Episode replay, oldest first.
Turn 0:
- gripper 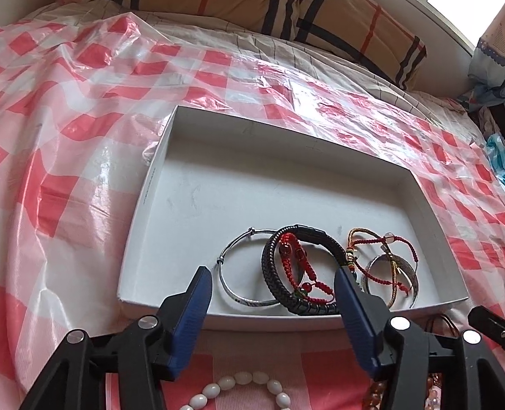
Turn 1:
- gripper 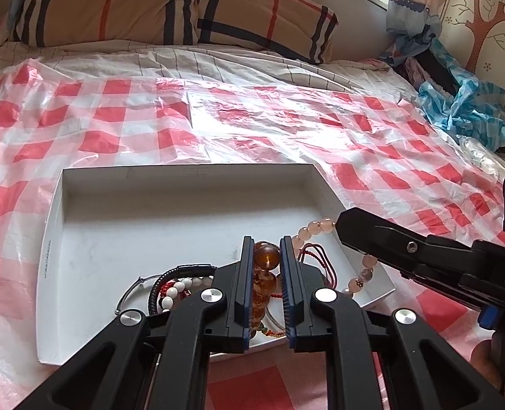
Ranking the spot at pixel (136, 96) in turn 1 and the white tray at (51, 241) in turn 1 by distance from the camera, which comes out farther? spot at pixel (136, 96) in turn 1
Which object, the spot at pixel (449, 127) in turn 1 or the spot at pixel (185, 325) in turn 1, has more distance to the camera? spot at pixel (449, 127) in turn 1
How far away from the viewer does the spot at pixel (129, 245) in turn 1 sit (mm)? 217
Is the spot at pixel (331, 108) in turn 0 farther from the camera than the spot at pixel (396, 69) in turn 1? no
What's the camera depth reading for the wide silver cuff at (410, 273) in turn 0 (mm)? 212
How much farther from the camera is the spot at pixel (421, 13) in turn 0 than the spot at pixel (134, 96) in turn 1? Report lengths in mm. 292
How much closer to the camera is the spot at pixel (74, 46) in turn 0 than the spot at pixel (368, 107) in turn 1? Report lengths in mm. 320
